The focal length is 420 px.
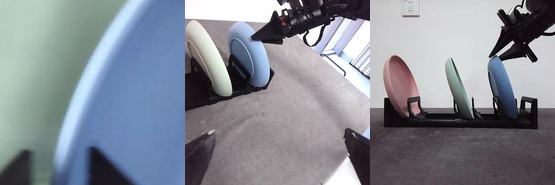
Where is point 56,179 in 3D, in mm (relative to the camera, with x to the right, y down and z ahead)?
(-9, 22, 109)

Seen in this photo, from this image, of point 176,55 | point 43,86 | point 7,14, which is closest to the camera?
point 176,55

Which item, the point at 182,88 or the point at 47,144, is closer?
the point at 182,88

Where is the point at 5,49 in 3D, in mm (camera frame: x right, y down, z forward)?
(-50, -24, 234)

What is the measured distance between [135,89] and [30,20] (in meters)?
0.12

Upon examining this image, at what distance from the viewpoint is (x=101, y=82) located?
0.11 metres

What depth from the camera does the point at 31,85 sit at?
0.25 m

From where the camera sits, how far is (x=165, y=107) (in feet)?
0.51

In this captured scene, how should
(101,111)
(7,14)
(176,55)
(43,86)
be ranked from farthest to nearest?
(43,86)
(7,14)
(176,55)
(101,111)

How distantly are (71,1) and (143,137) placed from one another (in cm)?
12.1

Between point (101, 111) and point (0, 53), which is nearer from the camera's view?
point (101, 111)

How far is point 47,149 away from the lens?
0.26m

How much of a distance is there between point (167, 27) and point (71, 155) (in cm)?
5.6

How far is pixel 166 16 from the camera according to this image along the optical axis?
0.436ft

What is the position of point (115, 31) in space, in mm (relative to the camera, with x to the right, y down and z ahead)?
(6, -15, 106)

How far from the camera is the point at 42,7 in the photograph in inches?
9.34

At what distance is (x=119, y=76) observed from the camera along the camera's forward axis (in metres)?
0.13

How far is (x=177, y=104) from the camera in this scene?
0.16 m

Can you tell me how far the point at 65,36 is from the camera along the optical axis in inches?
9.86

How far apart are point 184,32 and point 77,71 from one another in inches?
4.90

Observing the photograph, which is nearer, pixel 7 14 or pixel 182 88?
pixel 182 88
